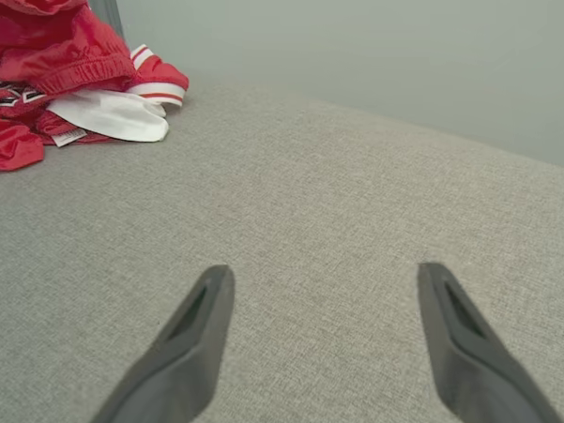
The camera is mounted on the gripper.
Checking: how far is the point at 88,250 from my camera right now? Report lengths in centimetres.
roughly 29.7 centimetres

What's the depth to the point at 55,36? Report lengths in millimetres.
roughly 369 millimetres

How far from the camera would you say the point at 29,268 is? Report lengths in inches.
roughly 11.4 inches

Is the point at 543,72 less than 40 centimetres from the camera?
no

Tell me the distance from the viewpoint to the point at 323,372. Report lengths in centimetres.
roughly 21.8 centimetres

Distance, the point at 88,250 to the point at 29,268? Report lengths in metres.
roughly 0.036 metres

